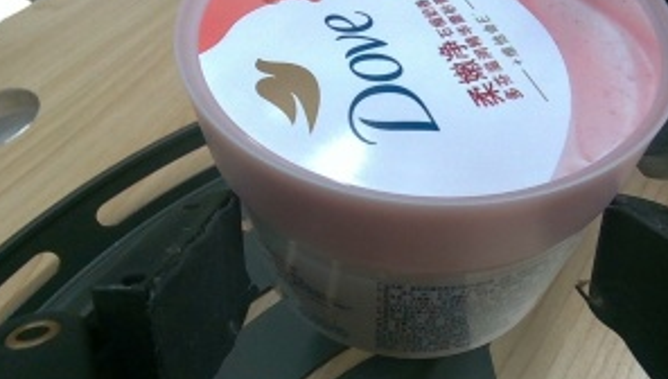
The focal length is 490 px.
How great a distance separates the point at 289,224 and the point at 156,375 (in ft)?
0.092

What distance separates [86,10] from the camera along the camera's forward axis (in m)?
0.358

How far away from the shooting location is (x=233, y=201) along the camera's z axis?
3.62 inches

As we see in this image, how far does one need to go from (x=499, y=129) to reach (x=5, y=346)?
0.071 metres

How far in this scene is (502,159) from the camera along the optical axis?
0.065 m

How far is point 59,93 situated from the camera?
30.5 cm

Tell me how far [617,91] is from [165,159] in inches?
7.35

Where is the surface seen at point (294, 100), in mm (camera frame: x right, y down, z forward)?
(-6, -13, 75)

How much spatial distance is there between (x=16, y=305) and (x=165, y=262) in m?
0.177

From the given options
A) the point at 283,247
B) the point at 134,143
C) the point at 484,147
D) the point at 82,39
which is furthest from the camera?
the point at 82,39

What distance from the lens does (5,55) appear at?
335 millimetres

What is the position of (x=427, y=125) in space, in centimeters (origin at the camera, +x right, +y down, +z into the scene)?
(1.4, -0.9, 7.0)

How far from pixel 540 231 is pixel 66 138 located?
0.276m

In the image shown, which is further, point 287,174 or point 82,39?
point 82,39

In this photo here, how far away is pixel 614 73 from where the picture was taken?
75mm

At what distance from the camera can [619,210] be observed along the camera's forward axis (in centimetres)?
7.9

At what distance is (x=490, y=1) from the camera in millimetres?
86

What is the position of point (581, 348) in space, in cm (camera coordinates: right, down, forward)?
(9.4, 6.0, 17.6)

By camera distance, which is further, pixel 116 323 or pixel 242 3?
pixel 242 3

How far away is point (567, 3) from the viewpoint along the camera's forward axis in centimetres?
8.5

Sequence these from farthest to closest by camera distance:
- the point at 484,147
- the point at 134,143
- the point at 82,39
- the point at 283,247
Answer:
the point at 82,39 → the point at 134,143 → the point at 283,247 → the point at 484,147

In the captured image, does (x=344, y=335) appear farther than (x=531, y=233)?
Yes

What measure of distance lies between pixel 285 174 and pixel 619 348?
0.554 feet
